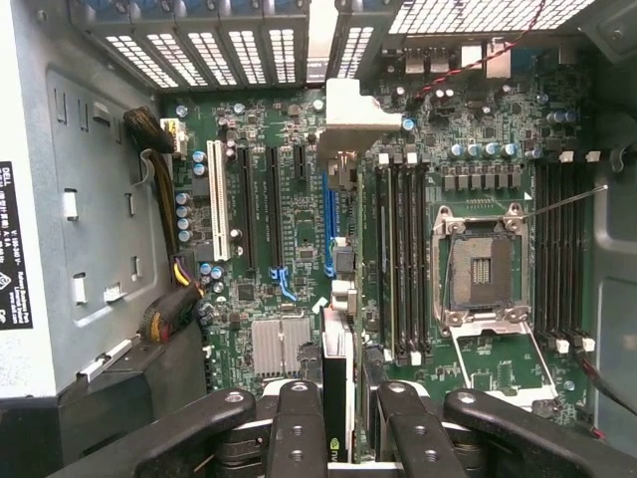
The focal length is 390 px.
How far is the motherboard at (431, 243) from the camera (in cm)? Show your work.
Actual size ≈ 31.3 cm
Endpoints: (180, 256), (589, 236)
Size in the image = √((589 - 180)² + (256 - 236)²) = 409 px
Distance = focal length × actual size / size in the image = 390 × 31.3 / 409 = 29.8 cm
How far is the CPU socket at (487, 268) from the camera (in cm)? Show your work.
Actual size ≈ 7.7 cm
Endpoints: (431, 270), (527, 268)
Size in the image = √((527 - 431)² + (270 - 268)²) = 96 px
Distance = focal length × actual size / size in the image = 390 × 7.7 / 96 = 31.3 cm
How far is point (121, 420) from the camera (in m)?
0.178
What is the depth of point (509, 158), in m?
0.298
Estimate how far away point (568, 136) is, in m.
0.299
